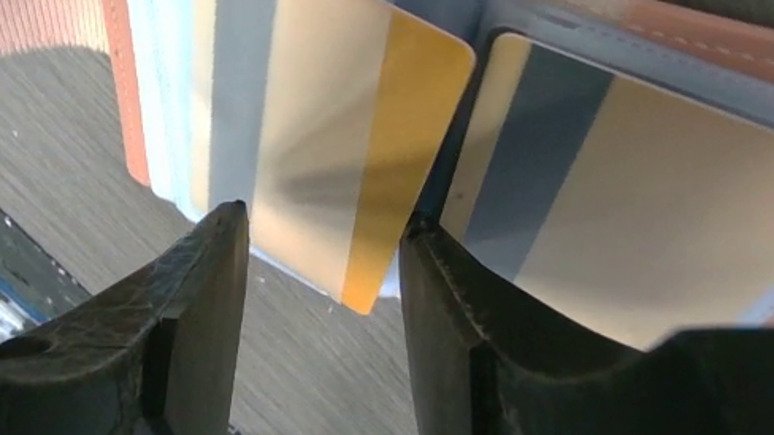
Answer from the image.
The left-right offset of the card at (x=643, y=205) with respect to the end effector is 5.5 centimeters to the right.
